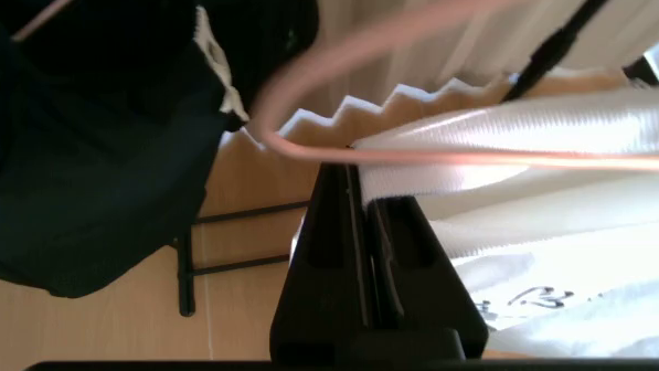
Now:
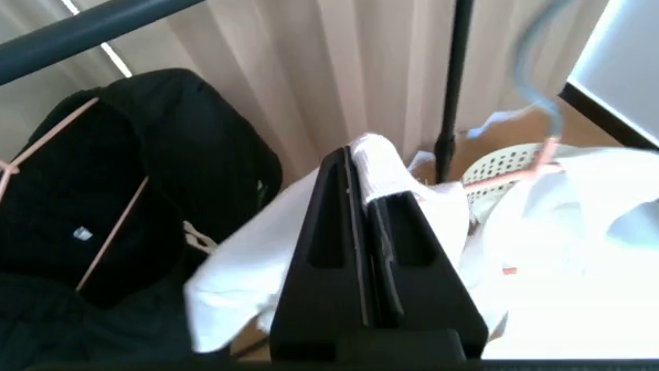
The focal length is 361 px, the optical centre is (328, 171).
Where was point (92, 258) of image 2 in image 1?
[44, 1]
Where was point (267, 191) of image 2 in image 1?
[296, 42]
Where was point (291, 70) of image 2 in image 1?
out of view
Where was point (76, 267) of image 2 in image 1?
[14, 2]
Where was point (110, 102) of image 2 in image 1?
out of view
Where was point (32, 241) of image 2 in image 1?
out of view
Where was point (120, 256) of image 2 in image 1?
[92, 20]
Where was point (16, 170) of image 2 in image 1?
out of view
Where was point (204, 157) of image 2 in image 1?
out of view
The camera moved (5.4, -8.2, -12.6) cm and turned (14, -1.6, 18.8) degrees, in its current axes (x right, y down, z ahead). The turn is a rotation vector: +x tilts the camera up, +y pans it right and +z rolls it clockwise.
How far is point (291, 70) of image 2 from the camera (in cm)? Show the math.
Same point in image 1: out of view, so can't triangulate
Depth ≈ 81.3 cm
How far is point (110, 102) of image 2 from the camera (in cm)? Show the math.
Same point in image 1: out of view, so can't triangulate
Depth ≈ 35.3 cm
